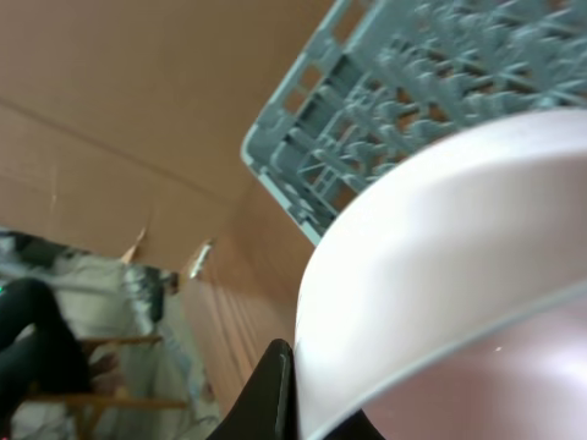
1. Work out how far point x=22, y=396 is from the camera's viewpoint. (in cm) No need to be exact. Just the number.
136
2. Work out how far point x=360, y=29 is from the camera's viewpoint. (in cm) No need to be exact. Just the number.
45
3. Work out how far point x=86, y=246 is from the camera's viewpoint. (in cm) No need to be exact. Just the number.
53
